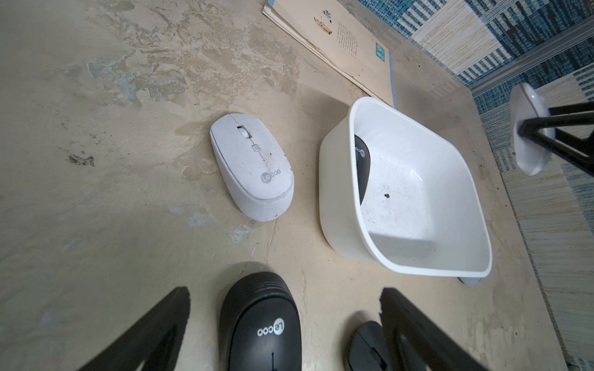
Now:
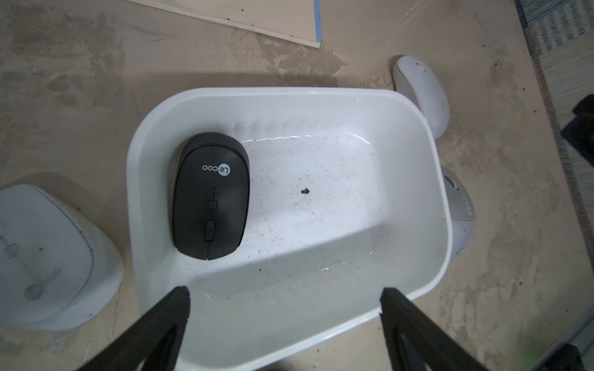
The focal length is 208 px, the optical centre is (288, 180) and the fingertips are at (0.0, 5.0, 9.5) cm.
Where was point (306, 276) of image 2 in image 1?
[387, 256]
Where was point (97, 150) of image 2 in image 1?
[280, 116]
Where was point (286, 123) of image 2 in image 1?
[383, 145]
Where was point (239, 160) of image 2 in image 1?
[367, 153]
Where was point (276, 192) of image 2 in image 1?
[371, 189]
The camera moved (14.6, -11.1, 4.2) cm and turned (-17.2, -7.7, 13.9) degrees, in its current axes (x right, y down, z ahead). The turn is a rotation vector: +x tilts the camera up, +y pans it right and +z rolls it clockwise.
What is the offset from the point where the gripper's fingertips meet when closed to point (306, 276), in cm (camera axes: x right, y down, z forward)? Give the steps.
Same point in image 1: (387, 256)
Lens distortion: small
With the camera's turn undone = (387, 256) rotated by (17.2, 7.7, -13.9) degrees = (427, 164)
Disparity in x = 427 - 306 = 121 px
Pixels from centre = 427 - 288 = 139 px
Depth = (focal length × move right - pixels from centre × move ahead) / disparity = (208 × 14.6 - 139 × 4.2) / 121 = (3036.8 - 583.8) / 121 = 2453 / 121 = 20.3 cm
Right of the camera ≈ 1.8 cm
Down from the camera ≈ 8.8 cm
Offset = (right, down, depth) - fingertips = (1.8, 8.8, 20.3) - (0.0, 5.0, 9.5) = (1.8, 3.8, 10.8) cm
Between the fingers? no
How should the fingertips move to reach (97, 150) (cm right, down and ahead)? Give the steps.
Same point in image 1: (280, 116)
Lens distortion: small
With the camera's turn undone = (280, 116) rotated by (17.2, 7.7, -13.9) degrees = (283, 40)
Disparity in x = 283 - 97 = 186 px
Pixels from centre = 283 - 288 = -5 px
Depth = (focal length × move right - pixels from centre × move ahead) / disparity = (208 × 14.6 - (-5) × 4.2) / 186 = (3036.8 - (-21)) / 186 = 3057.8 / 186 = 16.4 cm
Right of the camera ≈ -15.0 cm
Down from the camera ≈ -2.2 cm
Offset = (right, down, depth) - fingertips = (-15.0, -2.2, 16.4) - (0.0, 5.0, 9.5) = (-15.0, -7.2, 6.9) cm
Between the fingers? no
